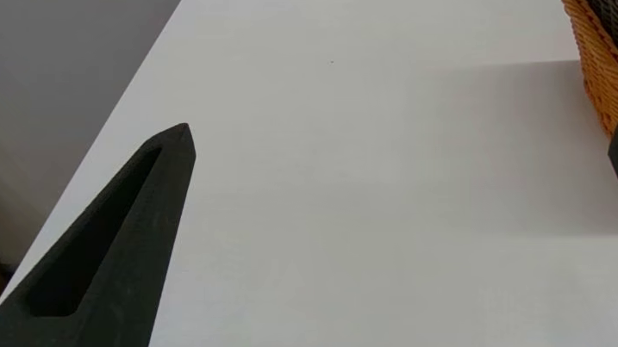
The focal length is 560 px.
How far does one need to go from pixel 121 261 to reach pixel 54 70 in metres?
0.90

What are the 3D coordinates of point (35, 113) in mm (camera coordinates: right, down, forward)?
(-446, -100, 965)

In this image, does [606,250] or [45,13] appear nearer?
[606,250]

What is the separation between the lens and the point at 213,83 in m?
0.53

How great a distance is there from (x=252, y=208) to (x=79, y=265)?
12.30 inches

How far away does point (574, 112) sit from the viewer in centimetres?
43.5

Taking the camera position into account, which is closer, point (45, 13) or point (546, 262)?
point (546, 262)

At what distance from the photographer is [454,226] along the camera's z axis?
363 mm

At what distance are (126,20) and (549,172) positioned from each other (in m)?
0.64

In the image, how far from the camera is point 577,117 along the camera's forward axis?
429mm

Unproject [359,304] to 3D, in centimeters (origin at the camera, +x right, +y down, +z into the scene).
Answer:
(3.1, 7.8, 33.0)

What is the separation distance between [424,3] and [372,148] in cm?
25.2

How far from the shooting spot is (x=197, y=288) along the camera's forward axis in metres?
0.35

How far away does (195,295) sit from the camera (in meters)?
0.35

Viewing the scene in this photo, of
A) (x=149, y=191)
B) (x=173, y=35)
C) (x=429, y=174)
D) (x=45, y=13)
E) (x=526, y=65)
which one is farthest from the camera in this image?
(x=45, y=13)

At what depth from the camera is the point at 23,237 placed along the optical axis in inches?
48.39

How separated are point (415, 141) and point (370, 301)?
0.498ft

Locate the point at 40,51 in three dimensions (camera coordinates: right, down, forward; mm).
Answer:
(-397, -183, 871)

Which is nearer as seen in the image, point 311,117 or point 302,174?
point 302,174

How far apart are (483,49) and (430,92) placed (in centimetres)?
8.8

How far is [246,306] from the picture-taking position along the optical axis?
34.0 centimetres

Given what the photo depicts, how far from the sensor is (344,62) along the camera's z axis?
532 millimetres

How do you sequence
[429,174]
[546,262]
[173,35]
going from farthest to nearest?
[173,35] → [429,174] → [546,262]
